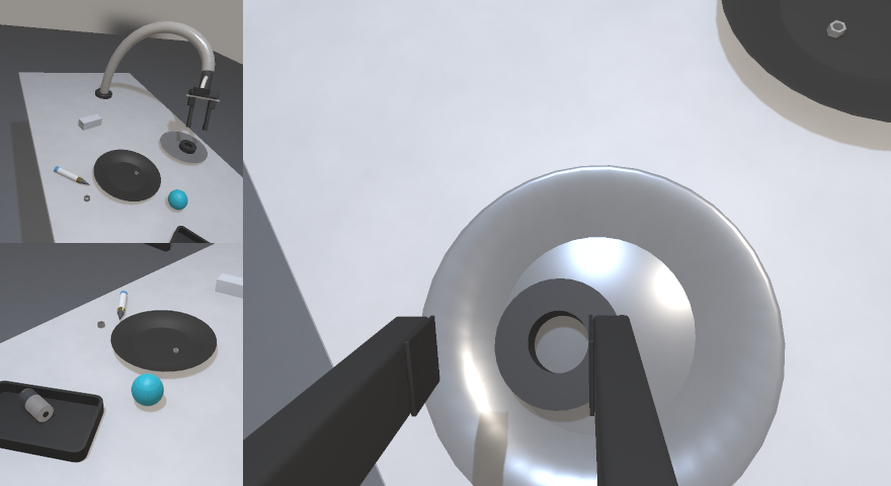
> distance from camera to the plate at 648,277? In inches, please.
9
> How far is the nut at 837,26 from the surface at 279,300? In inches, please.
44
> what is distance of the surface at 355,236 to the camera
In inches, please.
11
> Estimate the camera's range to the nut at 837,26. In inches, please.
11
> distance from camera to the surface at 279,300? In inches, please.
37
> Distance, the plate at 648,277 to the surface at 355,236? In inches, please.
8
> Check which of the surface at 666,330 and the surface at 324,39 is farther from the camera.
surface at 324,39
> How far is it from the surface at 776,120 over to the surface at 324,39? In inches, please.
14
